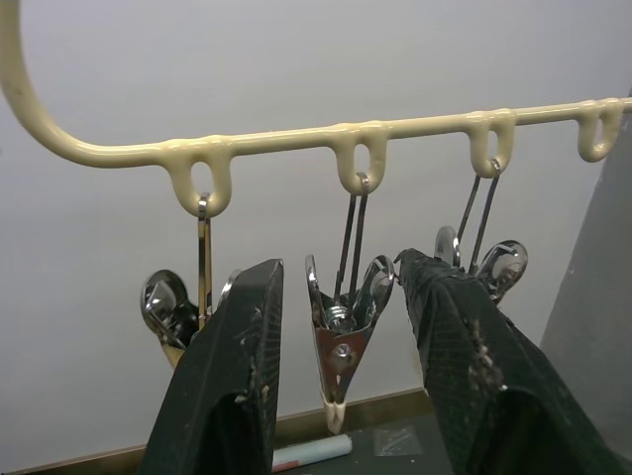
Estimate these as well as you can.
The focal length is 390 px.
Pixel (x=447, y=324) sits 7.3 centimetres from the camera.
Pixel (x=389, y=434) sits 100.8 centimetres from the camera.
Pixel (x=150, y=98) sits 56.2 centimetres from the camera.
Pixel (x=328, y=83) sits 61.6 centimetres from the camera.
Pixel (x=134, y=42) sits 52.7 centimetres from the camera.
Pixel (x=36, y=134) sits 11.1 centimetres from the camera.
